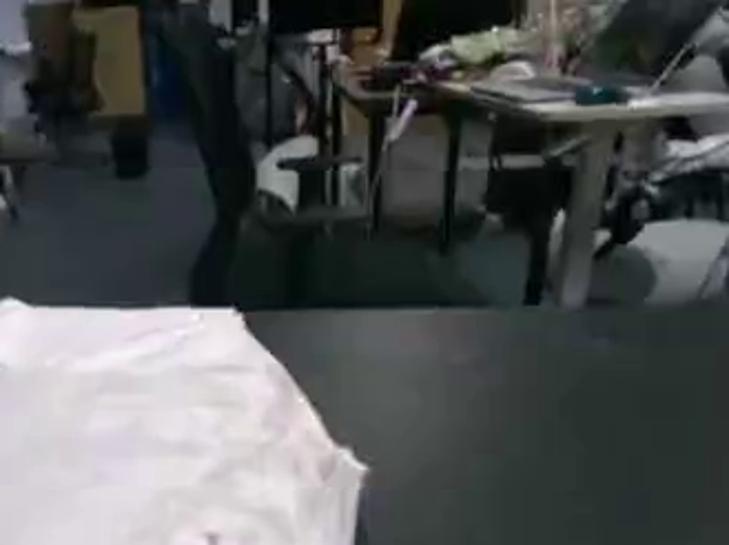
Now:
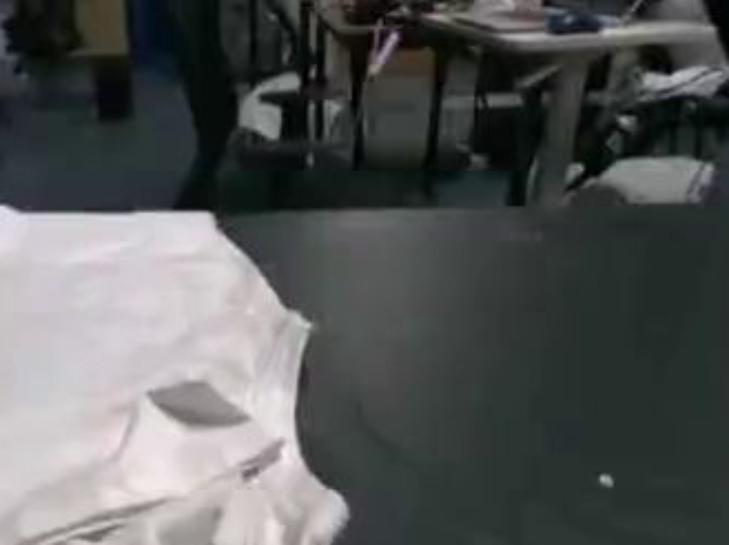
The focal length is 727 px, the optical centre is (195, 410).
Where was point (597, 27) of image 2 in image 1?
[625, 98]
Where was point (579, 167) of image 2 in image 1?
[606, 233]
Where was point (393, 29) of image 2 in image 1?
[411, 97]
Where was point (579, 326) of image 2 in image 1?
[668, 465]
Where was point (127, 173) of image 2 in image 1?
[143, 232]
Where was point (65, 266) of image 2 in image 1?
[75, 375]
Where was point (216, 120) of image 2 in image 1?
[234, 188]
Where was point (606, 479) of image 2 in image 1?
out of view
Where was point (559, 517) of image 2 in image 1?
out of view
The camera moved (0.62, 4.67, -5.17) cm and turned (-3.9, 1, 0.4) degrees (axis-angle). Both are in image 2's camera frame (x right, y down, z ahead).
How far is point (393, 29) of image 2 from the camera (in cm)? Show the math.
Match in image 1: (411, 97)
Lens distortion: small
Without the rotation = (411, 97) rotated by (3.9, -1, -0.4) degrees = (402, 37)
Disparity in x = 402 − 393 = 9 px, too small to triangulate
Depth by eye ≈ 202.3 cm
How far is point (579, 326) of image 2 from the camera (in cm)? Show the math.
Match in image 1: (668, 465)
Lens distortion: small
Without the rotation = (668, 465) rotated by (3.9, -1, -0.4) degrees = (649, 412)
Disparity in y = 412 − 326 = 86 px
Pixels from centre = 412 − 410 = 2 px
Depth = (focal length × move down − pixels from centre × move ahead) / disparity = (727 × 4.67 − 2 × (-5.17)) / 86 = (3395.09 − (-10.34)) / 86 = 3405.43 / 86 = 39.6 cm
